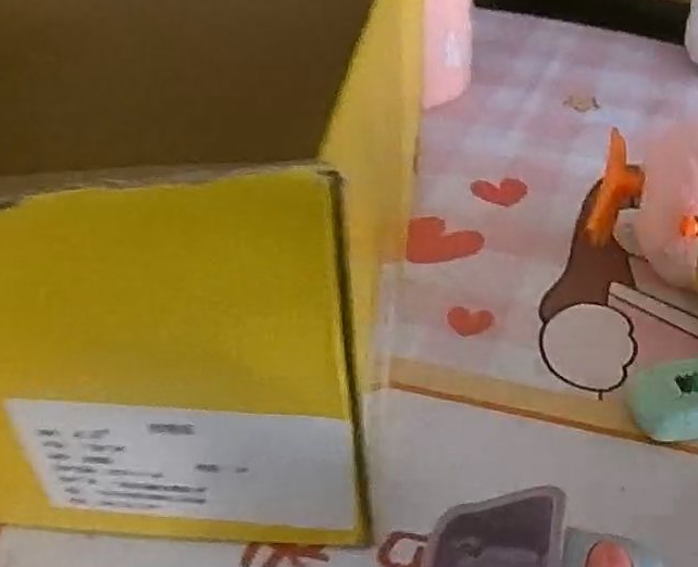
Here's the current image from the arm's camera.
The z-distance from the camera to pixel (167, 279) is 16cm.
From the lens, pixel (475, 410) is about 26cm away.
The vector from pixel (167, 279) to pixel (428, 523) has a length of 11cm.
The distance from the camera to pixel (575, 315) is 29cm.
When pixel (428, 523) and pixel (251, 71) are compared by camera distance, the farther is pixel (251, 71).
Of pixel (671, 178) and pixel (332, 176), the more distant from the viewpoint is pixel (671, 178).
The segment joining pixel (671, 178) and pixel (575, 315) has a length of 6cm.
